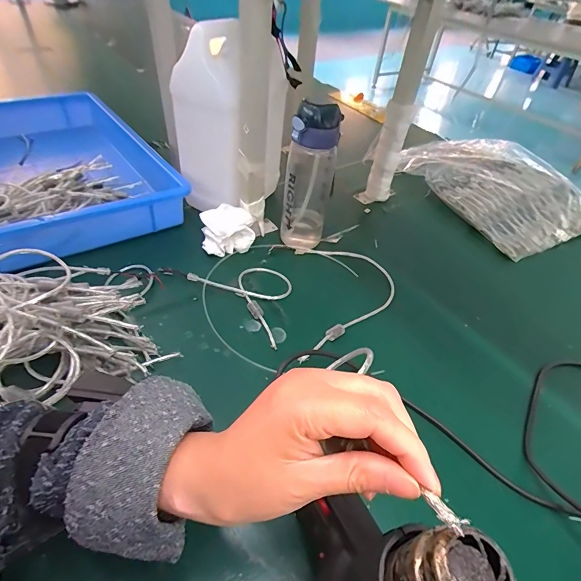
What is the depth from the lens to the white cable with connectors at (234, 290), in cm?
54.4
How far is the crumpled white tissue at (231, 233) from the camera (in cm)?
60.0
